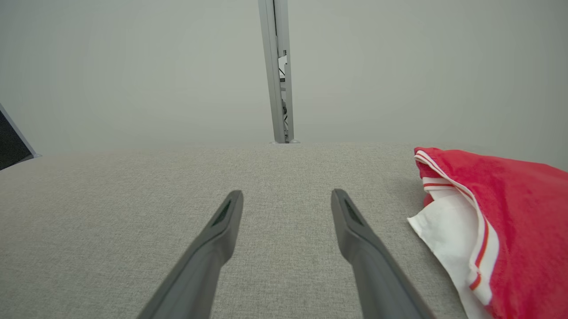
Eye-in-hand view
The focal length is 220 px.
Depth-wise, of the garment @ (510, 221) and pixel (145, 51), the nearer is the garment @ (510, 221).
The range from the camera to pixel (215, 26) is 0.571m.
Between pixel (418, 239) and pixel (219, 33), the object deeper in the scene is pixel (219, 33).
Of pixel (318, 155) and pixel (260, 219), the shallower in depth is pixel (260, 219).
